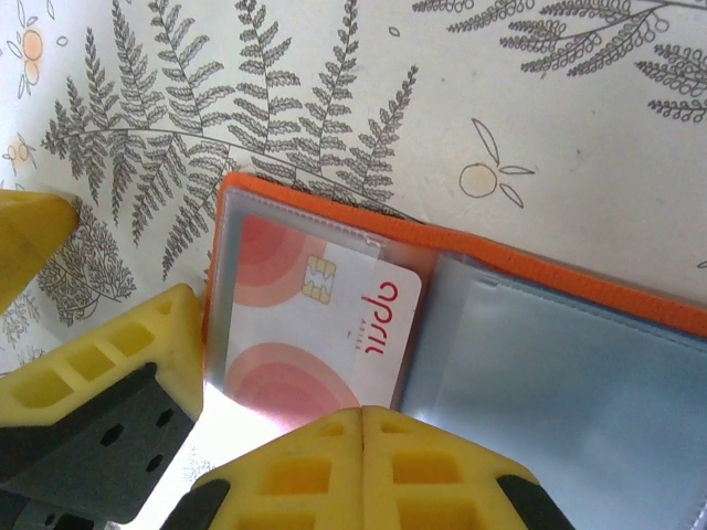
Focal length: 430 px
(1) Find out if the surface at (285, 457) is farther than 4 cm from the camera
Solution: yes
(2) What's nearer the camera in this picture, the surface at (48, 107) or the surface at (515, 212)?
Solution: surface at (515, 212)
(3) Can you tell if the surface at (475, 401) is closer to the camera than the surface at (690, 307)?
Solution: no
